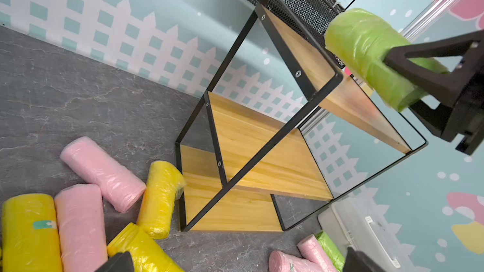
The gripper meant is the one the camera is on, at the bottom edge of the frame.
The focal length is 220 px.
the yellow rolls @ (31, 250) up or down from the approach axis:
down
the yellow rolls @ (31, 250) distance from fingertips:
29cm
